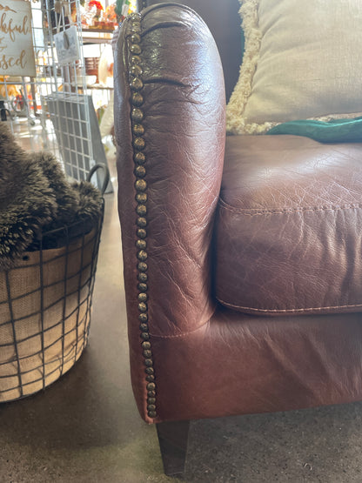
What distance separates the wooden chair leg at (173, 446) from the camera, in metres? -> roughly 0.975 m
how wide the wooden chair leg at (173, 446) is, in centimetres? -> roughly 4.6 cm
